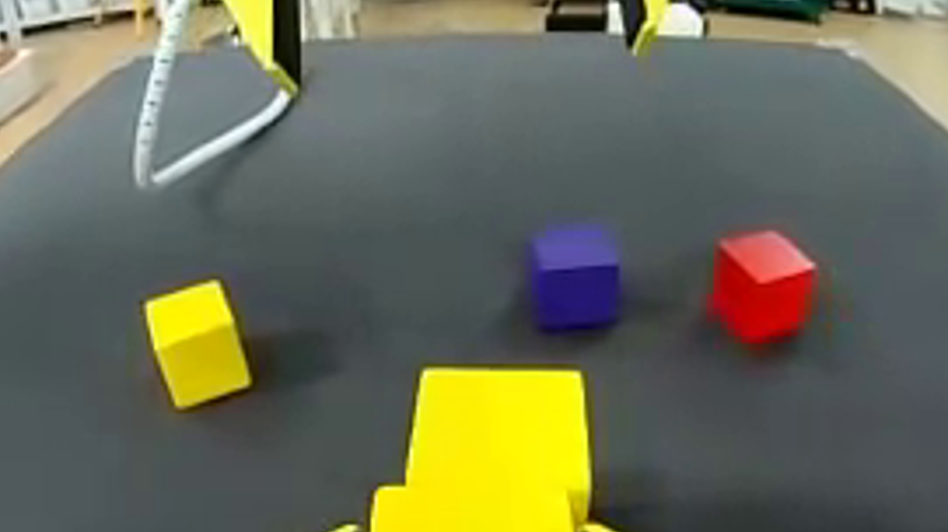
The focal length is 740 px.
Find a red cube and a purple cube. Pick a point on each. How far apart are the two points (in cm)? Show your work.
Red cube: pixel (767, 278), depth ≈ 26.6 cm
Purple cube: pixel (571, 260), depth ≈ 27.8 cm
Difference in the image plane ≈ 7.4 cm
Depth difference = 27.8 - 26.6 = 1.2 cm
Distance = sqrt(difference in the image plane^2 + depth difference^2) = sqrt(7.4^2 + 1.2^2) = 7.5 cm
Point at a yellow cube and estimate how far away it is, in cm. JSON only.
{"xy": [190, 327], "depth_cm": 24.4}
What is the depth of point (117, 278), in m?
0.32
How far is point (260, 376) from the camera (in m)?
0.27
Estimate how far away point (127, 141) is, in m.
0.46
